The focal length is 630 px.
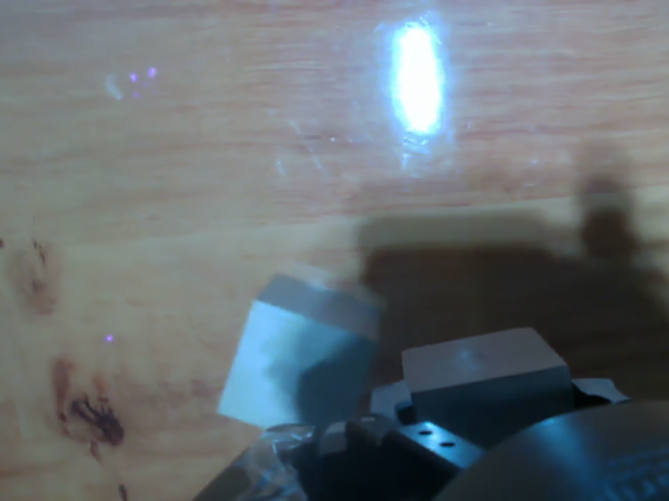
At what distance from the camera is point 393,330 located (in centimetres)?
34.6

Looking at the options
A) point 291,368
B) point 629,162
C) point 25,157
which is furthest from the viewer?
point 25,157

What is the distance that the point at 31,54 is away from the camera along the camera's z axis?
1.124 feet

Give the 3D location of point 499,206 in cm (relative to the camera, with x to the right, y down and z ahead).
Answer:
(8.8, -2.3, 33.1)

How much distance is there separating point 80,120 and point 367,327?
0.188 meters

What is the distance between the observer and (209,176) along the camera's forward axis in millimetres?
343

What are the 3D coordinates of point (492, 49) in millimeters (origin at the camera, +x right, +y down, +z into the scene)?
(81, -103, 321)

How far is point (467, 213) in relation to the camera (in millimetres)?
333

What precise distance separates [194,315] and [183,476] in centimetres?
9.5

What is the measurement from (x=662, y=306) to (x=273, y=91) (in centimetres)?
23.8

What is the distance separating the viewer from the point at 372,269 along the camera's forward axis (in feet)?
1.124

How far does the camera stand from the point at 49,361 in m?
0.366

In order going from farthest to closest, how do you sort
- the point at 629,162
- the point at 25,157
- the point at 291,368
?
the point at 25,157
the point at 629,162
the point at 291,368

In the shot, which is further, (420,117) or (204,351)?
(204,351)

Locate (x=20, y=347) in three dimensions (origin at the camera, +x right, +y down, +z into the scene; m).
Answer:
(-0.175, 0.054, 0.367)

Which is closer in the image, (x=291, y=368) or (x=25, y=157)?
(x=291, y=368)

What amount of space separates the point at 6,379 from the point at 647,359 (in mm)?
357

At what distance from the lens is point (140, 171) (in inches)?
13.64

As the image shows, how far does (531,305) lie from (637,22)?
0.507ft

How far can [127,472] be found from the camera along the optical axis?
0.372 metres

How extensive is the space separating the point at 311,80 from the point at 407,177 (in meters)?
0.071

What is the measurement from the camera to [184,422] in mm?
365
